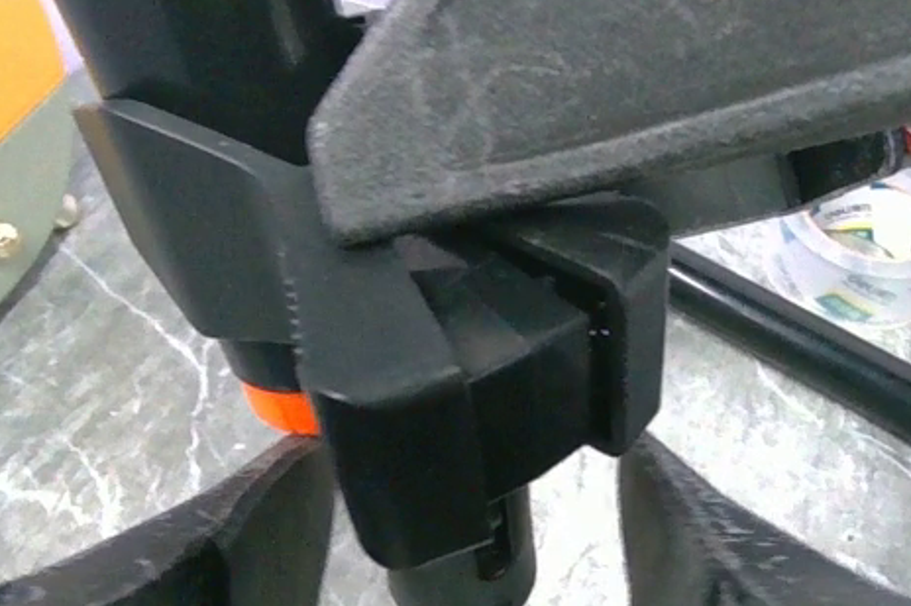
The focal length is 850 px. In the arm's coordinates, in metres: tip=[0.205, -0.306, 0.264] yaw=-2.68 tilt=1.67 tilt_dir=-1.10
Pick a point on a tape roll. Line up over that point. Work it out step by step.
Tape roll: at (876, 265)
Where the gripper would land: below the image
Error right in the image ≈ 0.218 m
Error up in the image ≈ 0.288 m
Image right, in the arm's axes = (cos(yaw), sin(yaw)) = (cos(-2.68), sin(-2.68)) = (-0.895, -0.445)
Image up, in the arm's axes = (-sin(yaw), cos(yaw)) = (0.445, -0.895)
Move = error right * image right + error up * image up = 0.218 * (-0.895, -0.445) + 0.288 * (0.445, -0.895) = (-0.067, -0.355) m
Target = tip + move = (0.205, -0.306) + (-0.067, -0.355) = (0.138, -0.661) m
Distance to move = sqrt((-0.067)^2 + (-0.355)^2) = 0.361 m
Lined up before the move (within 0.02 m)? 0.361 >= 0.02, so no
